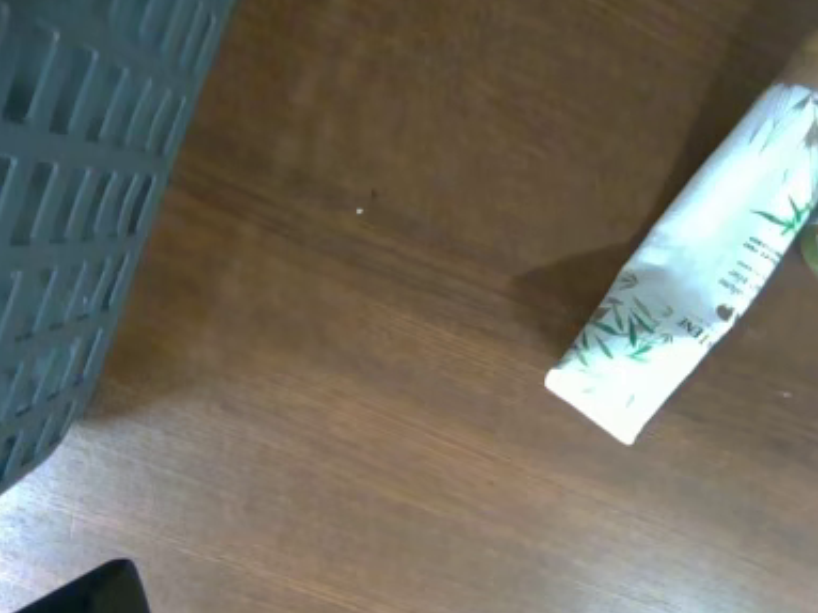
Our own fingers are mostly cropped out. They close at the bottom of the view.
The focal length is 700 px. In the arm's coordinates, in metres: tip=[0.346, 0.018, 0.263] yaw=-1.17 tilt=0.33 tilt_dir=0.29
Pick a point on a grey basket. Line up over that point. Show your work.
Grey basket: at (7, 77)
Where the gripper would land: (474, 348)
Error right in the image: about -0.123 m
Error up in the image: about 0.092 m
Image right, in the arm's axes = (cos(yaw), sin(yaw)) = (cos(-1.17), sin(-1.17)) = (0.390, -0.921)
Image up, in the arm's axes = (-sin(yaw), cos(yaw)) = (0.921, 0.390)
Move = error right * image right + error up * image up = -0.123 * (0.390, -0.921) + 0.092 * (0.921, 0.390) = (0.037, 0.149) m
New position = tip + move = (0.346, 0.018) + (0.037, 0.149) = (0.383, 0.167) m
Distance to move = sqrt(0.037^2 + 0.149^2) = 0.154 m
Lined up before moving (within 0.02 m)? 0.154 >= 0.02, so no
